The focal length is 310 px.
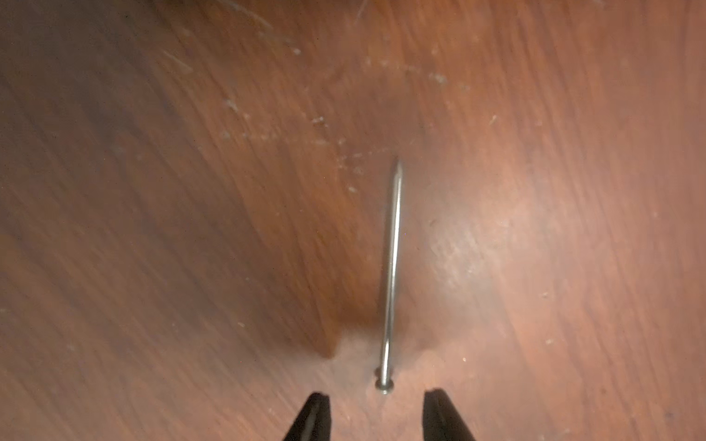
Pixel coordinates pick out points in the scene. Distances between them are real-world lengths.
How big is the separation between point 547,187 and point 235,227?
0.317ft

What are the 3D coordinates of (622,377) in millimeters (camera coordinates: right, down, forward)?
(104, 57, 111)

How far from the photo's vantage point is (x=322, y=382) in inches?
4.56

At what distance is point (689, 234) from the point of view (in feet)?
0.30

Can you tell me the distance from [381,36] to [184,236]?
0.08 meters

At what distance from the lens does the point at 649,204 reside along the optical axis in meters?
0.09

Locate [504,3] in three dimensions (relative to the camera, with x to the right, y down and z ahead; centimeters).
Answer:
(4.0, -5.3, 7.8)

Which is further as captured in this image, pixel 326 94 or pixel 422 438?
pixel 422 438

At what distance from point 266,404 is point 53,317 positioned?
74mm

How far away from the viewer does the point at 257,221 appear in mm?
99

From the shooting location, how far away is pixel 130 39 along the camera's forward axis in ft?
0.28

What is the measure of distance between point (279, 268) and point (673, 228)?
12.9cm

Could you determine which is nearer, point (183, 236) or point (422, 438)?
point (183, 236)

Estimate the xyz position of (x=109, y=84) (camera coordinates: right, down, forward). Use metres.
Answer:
(-0.064, -0.034, 0.089)

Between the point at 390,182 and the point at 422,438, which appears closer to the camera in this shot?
the point at 390,182

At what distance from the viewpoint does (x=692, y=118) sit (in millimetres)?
83

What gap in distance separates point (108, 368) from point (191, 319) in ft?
0.12

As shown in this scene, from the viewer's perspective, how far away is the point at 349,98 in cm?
8.7

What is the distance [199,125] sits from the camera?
0.300 feet

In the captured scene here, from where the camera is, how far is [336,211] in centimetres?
9.7

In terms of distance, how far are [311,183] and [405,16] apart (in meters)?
0.05
